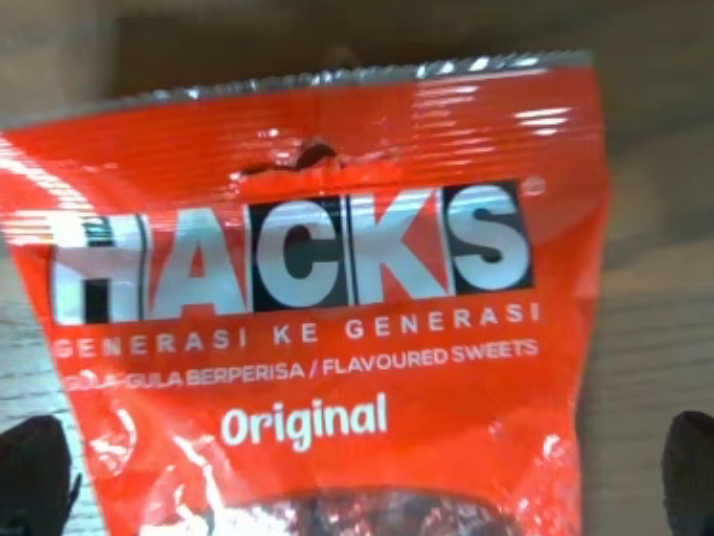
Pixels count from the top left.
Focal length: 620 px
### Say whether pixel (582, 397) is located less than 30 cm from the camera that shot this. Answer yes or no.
yes

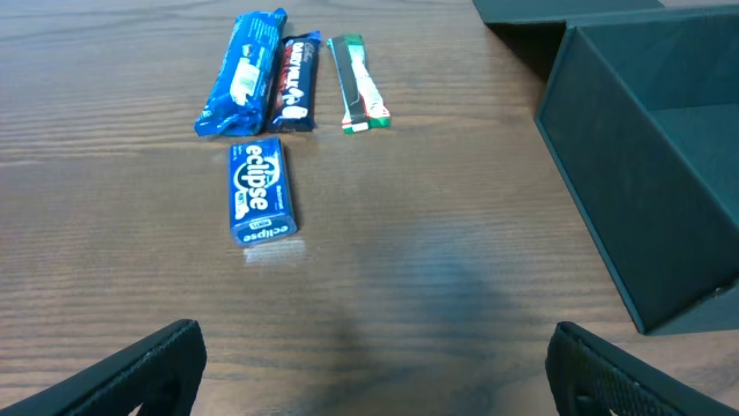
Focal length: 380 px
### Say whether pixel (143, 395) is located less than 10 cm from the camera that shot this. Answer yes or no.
yes

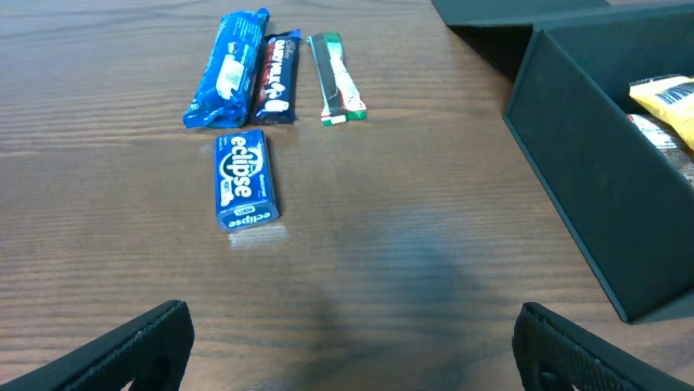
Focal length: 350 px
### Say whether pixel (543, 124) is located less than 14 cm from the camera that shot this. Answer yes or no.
no

